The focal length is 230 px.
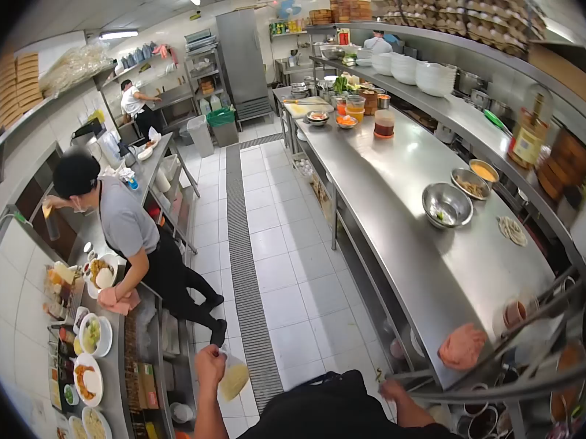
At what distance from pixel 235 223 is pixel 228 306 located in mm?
916

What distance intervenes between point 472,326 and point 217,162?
3.35m

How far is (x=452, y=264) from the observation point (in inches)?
26.87

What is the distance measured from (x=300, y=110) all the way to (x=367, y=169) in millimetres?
904

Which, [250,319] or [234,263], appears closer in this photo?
[250,319]

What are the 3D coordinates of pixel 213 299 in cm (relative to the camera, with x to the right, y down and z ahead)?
(-62.7, 62.6, 161.1)

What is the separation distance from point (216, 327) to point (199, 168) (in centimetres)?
240.3

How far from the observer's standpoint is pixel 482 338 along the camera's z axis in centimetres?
46.0

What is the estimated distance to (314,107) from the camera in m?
1.81

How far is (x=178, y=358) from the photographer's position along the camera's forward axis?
1180 mm

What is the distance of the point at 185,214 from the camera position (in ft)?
7.07

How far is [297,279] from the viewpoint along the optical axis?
1716 millimetres

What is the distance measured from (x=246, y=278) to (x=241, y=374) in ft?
4.36

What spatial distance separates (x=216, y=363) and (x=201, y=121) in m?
3.42

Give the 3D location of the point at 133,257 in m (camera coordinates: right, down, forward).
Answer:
(-0.645, 0.151, 0.729)

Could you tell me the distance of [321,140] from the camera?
1451 millimetres

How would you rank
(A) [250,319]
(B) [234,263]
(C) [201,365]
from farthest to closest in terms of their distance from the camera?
(B) [234,263] > (A) [250,319] > (C) [201,365]

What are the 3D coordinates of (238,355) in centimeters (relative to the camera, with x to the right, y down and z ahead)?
(-39.2, 95.1, 133.8)

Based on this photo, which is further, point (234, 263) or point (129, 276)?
point (234, 263)

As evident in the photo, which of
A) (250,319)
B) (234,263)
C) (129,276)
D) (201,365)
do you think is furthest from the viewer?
(234,263)

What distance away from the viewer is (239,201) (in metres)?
2.50

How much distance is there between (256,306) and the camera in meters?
1.64
